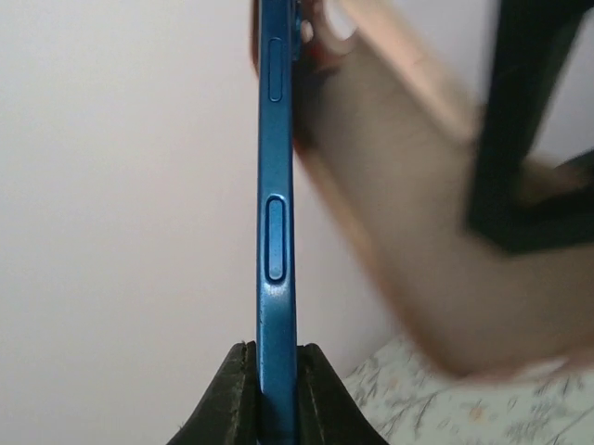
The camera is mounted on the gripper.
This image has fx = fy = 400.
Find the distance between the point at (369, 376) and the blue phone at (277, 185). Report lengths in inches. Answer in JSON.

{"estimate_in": 15.7}

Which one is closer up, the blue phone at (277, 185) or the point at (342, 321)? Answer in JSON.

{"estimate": "blue phone at (277, 185)"}

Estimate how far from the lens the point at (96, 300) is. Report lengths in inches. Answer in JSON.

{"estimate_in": 14.7}

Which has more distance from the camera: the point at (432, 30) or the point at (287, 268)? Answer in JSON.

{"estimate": "point at (432, 30)"}

